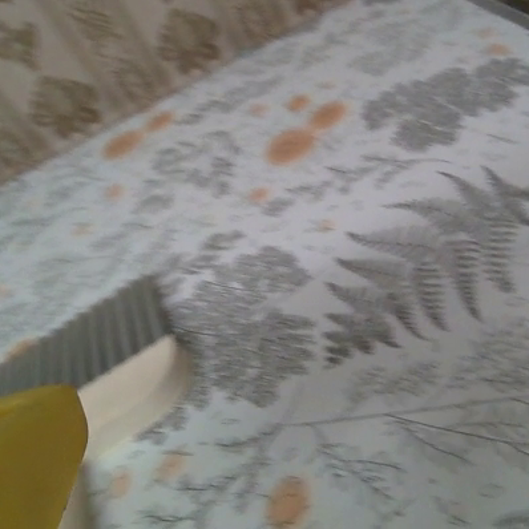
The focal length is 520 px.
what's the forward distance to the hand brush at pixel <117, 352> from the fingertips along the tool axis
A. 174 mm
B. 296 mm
A
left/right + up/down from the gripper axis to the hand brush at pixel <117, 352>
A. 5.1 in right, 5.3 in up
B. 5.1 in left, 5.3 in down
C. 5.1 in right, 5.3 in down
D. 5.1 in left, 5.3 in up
B
